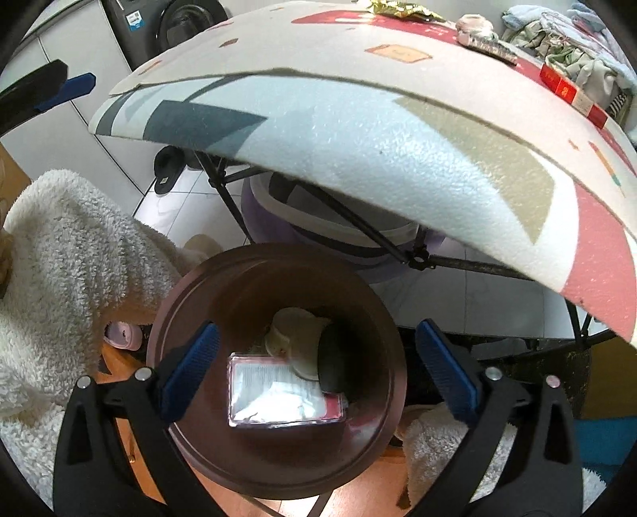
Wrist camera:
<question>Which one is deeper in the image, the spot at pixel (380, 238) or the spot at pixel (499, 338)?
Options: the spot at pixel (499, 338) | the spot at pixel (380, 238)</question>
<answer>the spot at pixel (499, 338)</answer>
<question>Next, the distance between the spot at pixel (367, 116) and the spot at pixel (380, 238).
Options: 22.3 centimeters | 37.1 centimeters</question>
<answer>22.3 centimeters</answer>
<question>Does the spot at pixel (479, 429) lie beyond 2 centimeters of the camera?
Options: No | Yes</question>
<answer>Yes</answer>
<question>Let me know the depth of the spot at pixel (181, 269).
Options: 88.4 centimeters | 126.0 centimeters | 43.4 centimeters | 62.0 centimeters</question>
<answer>43.4 centimeters</answer>
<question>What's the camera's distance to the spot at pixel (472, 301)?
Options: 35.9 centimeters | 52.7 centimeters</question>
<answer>52.7 centimeters</answer>
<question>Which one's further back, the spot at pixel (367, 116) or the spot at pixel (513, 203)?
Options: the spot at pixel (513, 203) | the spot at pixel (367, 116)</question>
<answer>the spot at pixel (367, 116)</answer>
